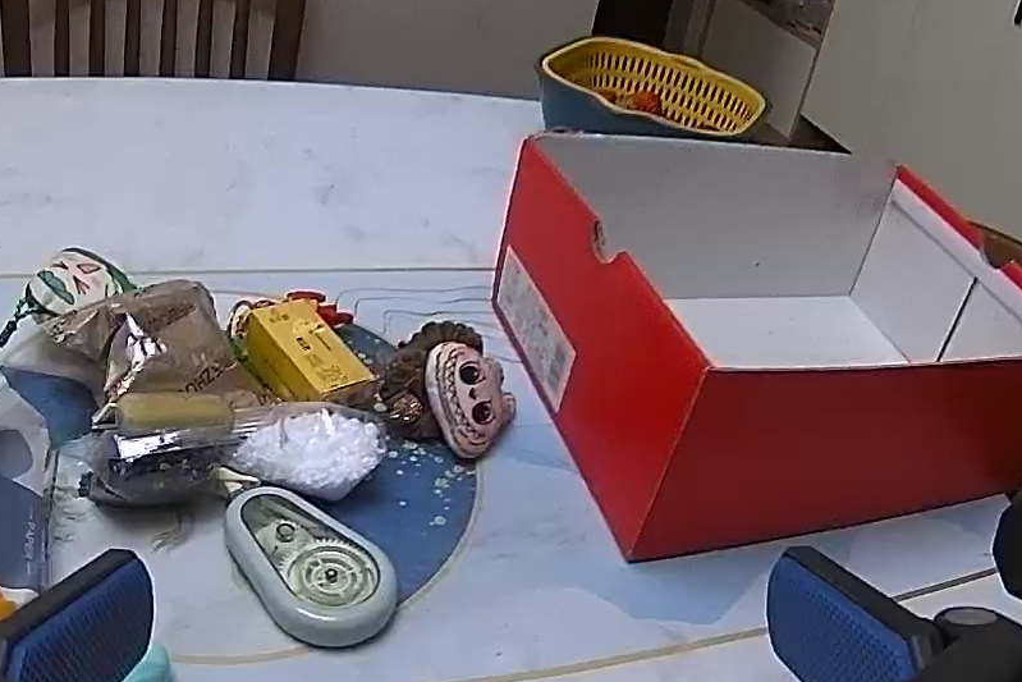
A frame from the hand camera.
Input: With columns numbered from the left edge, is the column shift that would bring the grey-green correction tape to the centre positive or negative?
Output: positive
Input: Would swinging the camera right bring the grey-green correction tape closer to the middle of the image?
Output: no
